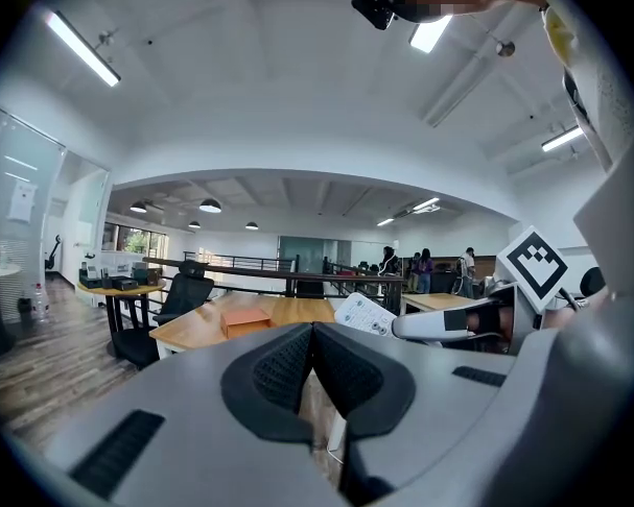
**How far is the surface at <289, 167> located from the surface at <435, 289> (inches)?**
108.7

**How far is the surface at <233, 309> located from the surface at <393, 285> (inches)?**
68.7

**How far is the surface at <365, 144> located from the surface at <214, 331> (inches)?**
98.2

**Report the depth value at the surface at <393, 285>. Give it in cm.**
184.0

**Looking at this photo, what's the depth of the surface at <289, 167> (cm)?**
170.3

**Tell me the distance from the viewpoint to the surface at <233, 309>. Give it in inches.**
42.0

